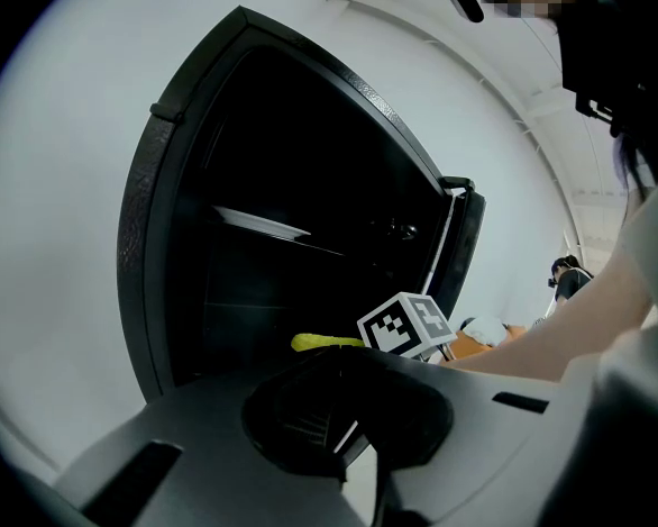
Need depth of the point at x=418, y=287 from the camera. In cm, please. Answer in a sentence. The depth is 27.6 cm.
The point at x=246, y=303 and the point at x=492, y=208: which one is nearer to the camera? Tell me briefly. Closer: the point at x=246, y=303
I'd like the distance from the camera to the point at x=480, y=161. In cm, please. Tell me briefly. Looks like 85.2 cm.
